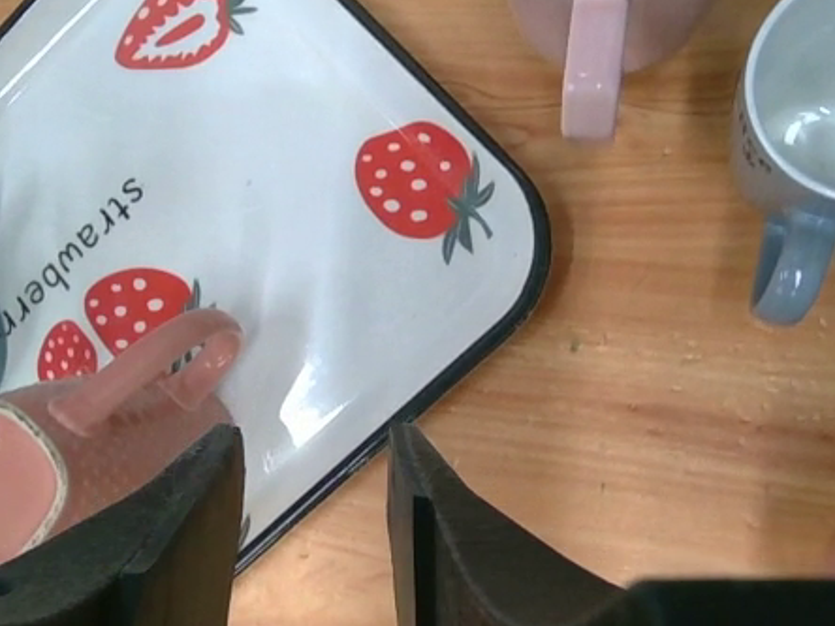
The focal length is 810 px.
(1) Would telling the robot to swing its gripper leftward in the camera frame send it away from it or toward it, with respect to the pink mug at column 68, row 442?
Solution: toward it
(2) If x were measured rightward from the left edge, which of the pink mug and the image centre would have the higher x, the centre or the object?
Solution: the centre
